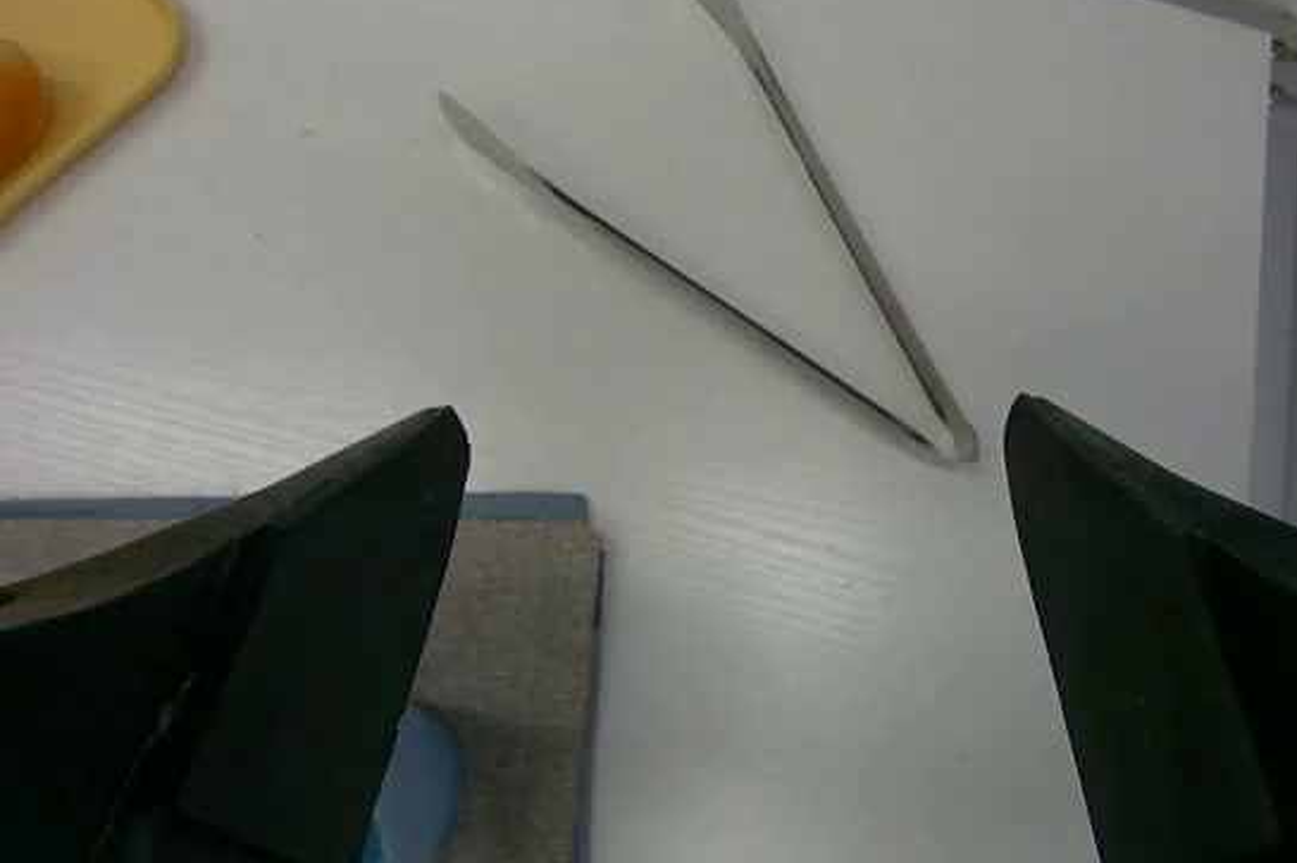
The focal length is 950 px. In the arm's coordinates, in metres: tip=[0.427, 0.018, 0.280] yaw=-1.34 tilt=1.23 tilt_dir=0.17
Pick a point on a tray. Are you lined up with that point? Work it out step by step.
Tray: pixel (98, 27)
Where the gripper would land if it went straight down: (665, 557)
Offset right in the picture ~ -0.255 m
Offset up in the picture ~ 0.223 m
Picture right, in the arm's axes = (cos(yaw), sin(yaw)) = (cos(-1.34), sin(-1.34)) = (0.229, -0.973)
Picture up, in the arm's axes = (-sin(yaw), cos(yaw)) = (0.973, 0.229)
Move = offset right * picture right + offset up * picture up = -0.255 * (0.229, -0.973) + 0.223 * (0.973, 0.229) = (0.159, 0.299) m
Target = tip + move = (0.427, 0.018) + (0.159, 0.299) = (0.586, 0.317) m
Distance to move = sqrt(0.159**2 + 0.299**2) = 0.339 m
Lined up (within 0.02 m)? 0.339 >= 0.02, so no
